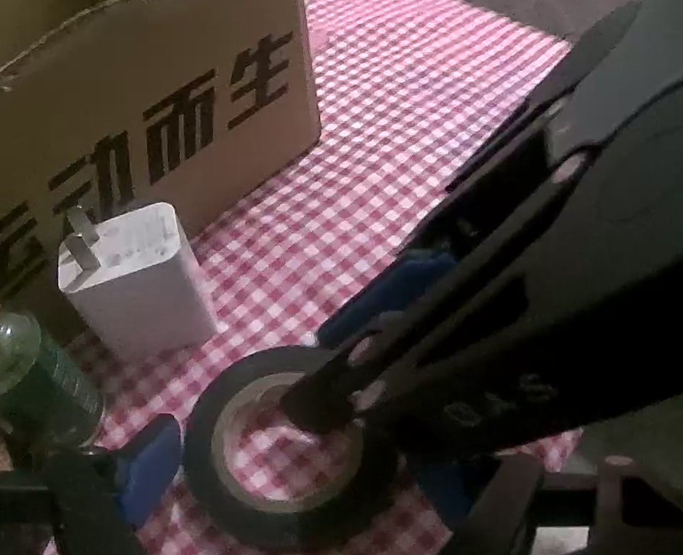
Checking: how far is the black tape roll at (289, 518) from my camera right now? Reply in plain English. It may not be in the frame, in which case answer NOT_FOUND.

14.4 cm or so.

